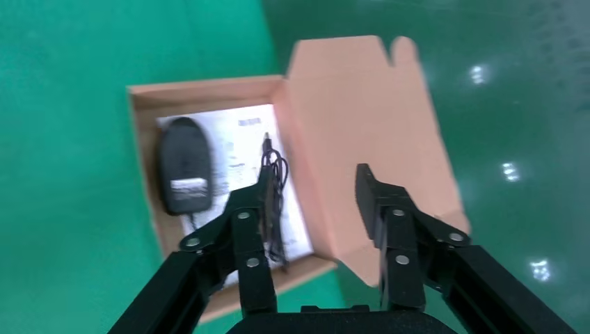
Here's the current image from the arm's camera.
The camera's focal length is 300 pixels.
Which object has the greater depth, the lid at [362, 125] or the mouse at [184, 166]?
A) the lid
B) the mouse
A
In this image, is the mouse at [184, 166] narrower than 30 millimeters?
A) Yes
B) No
B
